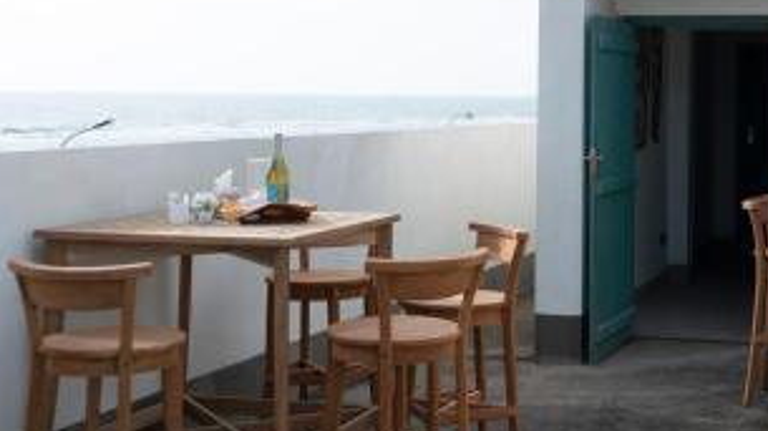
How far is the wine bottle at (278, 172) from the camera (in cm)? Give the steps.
Opposite edges: (277, 132), (277, 203)
Real size ~ 30.8 cm
Size in the image = 203 - 132 = 71 px
Focal length ~ 1390 px
Distance from the camera = focal length * real size / size in the image = 1390 * 30.8 / 71 = 603.0 cm
